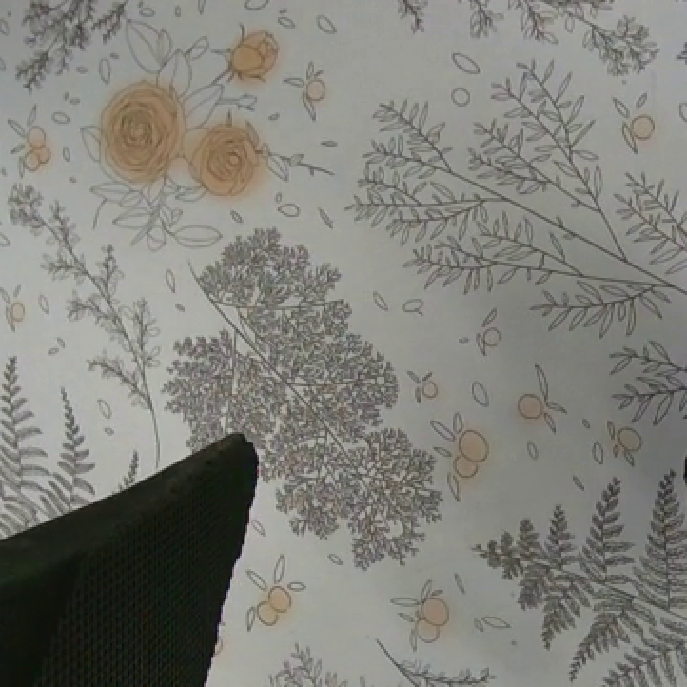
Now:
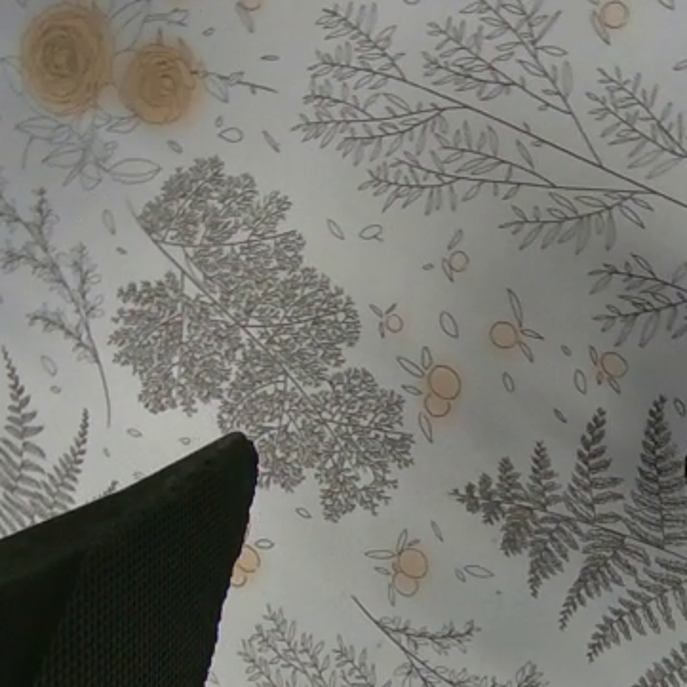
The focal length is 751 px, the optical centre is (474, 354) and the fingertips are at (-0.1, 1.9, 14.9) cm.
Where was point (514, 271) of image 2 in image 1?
[542, 349]
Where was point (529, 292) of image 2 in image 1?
[555, 369]
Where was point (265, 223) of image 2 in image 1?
[315, 291]
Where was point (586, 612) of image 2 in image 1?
[594, 666]
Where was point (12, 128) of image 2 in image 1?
[87, 190]
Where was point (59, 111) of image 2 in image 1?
[132, 178]
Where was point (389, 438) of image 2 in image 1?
[419, 494]
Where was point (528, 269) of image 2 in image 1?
[555, 348]
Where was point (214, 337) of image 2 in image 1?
[261, 392]
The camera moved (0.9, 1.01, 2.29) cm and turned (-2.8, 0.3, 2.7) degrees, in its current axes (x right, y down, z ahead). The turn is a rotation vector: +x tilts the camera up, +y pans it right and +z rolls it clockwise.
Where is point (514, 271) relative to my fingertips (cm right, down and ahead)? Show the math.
In image 1: (542, 349)
Lens distortion: small
Corrected for the turn = (542, 349) rotated by (2.8, -0.3, -2.7) degrees = (537, 309)
Disparity in y = 309 - 271 = 38 px
Pixels from centre = 309 - 354 = -45 px
Depth = (focal length × move down - pixels from centre × move ahead) / disparity = (751 × 1.01 - (-45) × 2.29) / 38 = (758.51 - (-103.05)) / 38 = 861.56 / 38 = 22.7 cm
Right of the camera = (x - centre x) × depth / focal length = (514 - 474) × 22.7 / 751 = 1.2 cm
Down from the camera = (y - centre y) × depth / focal length = (271 - 354) × 22.7 / 751 = -2.5 cm
Offset = (right, down, depth) - fingertips = (1.2, -2.5, 22.7) - (-0.1, 1.9, 14.9) = (1.3, -4.4, 7.8) cm
Between the fingers? no
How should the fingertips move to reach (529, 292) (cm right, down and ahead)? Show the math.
In image 1: (555, 369)
Lens distortion: small
Corrected for the turn = (555, 369) rotated by (2.8, -0.3, -2.7) degrees = (551, 329)
Disparity in y = 329 - 292 = 37 px
Pixels from centre = 329 - 354 = -25 px
Depth = (focal length × move down - pixels from centre × move ahead) / disparity = (751 × 1.01 - (-25) × 2.29) / 37 = (758.51 - (-57.25)) / 37 = 815.76 / 37 = 22.0 cm
Right of the camera = (x - centre x) × depth / focal length = (529 - 474) × 22.0 / 751 = 1.6 cm
Down from the camera = (y - centre y) × depth / focal length = (292 - 354) × 22.0 / 751 = -1.8 cm
Offset = (right, down, depth) - fingertips = (1.6, -1.8, 22.0) - (-0.1, 1.9, 14.9) = (1.7, -3.7, 7.1) cm
Between the fingers? no
